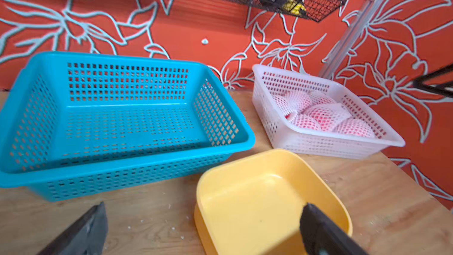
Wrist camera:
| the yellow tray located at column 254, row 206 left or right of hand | right |
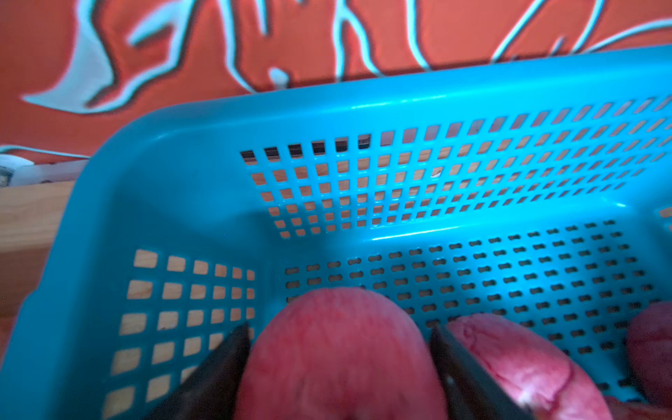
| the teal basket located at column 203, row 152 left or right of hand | left |
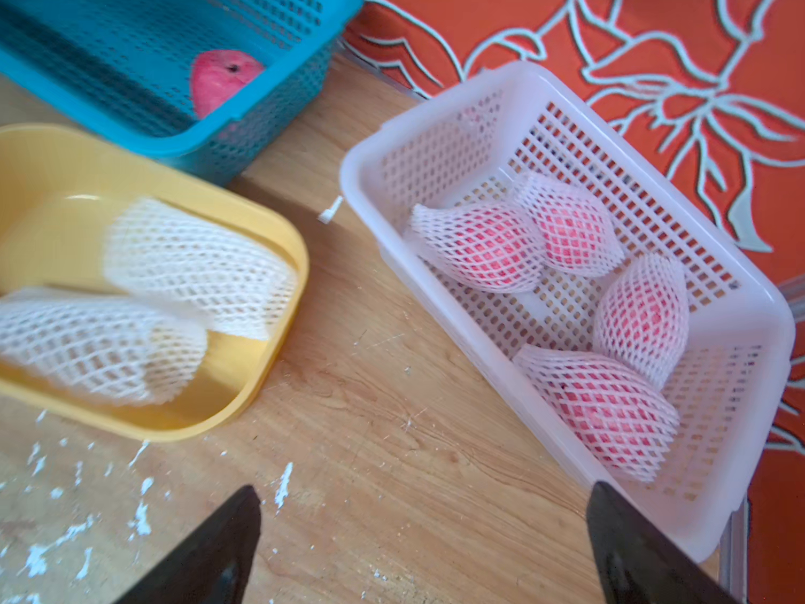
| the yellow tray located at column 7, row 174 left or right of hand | left |
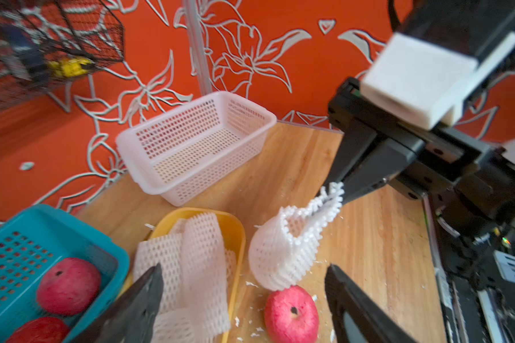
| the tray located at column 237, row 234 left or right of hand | left |
